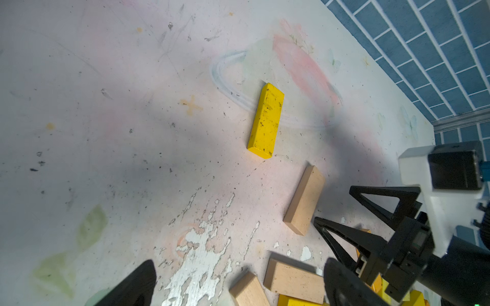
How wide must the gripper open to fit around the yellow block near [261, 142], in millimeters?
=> 33 millimeters
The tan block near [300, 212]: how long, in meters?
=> 0.091 meters
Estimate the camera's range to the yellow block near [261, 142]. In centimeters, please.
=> 20.7 centimeters
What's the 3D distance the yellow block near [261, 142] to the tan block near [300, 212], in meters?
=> 0.100 meters
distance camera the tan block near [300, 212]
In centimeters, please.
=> 22.5 centimeters
